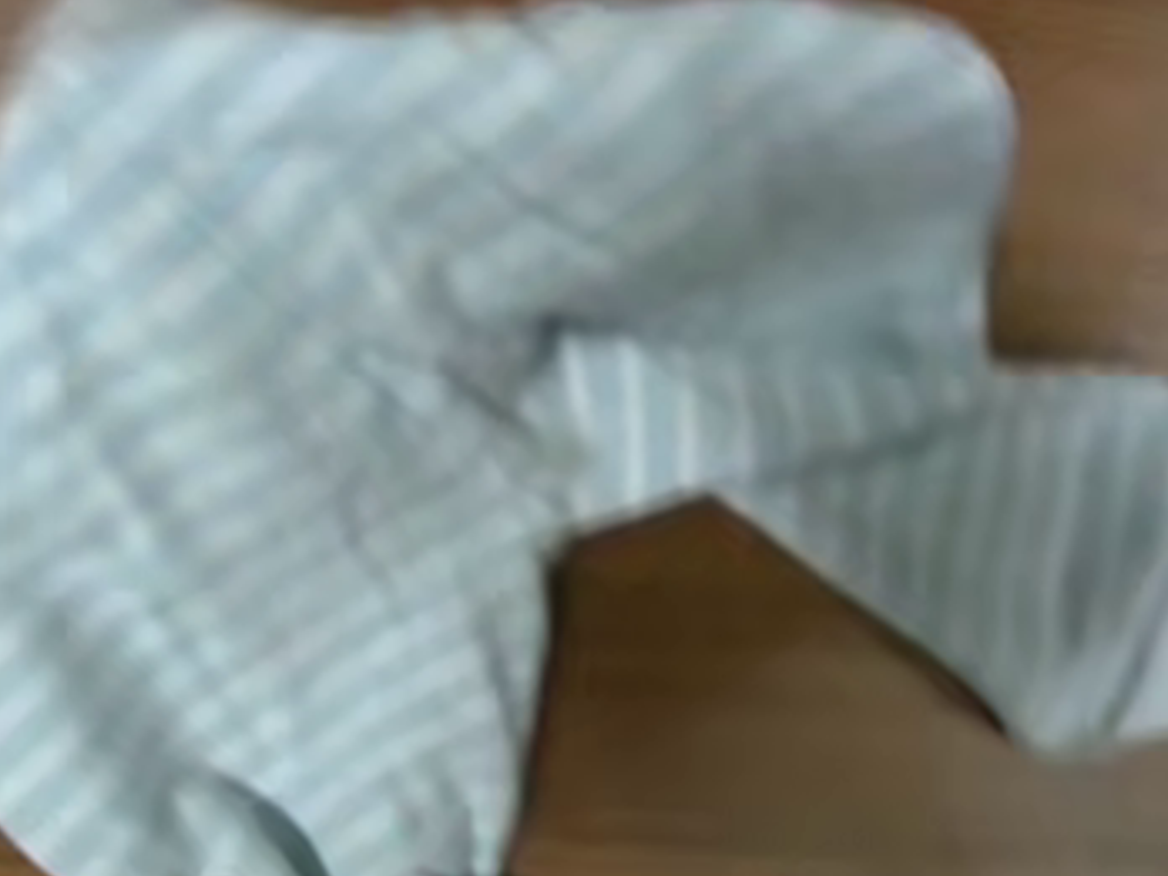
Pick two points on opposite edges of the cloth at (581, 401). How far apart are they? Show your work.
Real size ≈ 23.2 cm
Opposite edges: (12, 834), (998, 85)
Size in the image = √((998 − 12)² + (834 − 85)²) = 1238 px
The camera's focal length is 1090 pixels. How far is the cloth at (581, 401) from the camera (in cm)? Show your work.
Depth = focal length × real size / size in the image = 1090 × 23.2 / 1238 = 20.4 cm
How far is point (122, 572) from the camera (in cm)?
20.2
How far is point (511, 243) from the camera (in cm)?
19.8
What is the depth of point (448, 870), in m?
0.223
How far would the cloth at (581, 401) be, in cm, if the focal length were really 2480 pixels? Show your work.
Depth = focal length × real size / size in the image = 2480 × 23.2 / 1238 = 46.5 cm
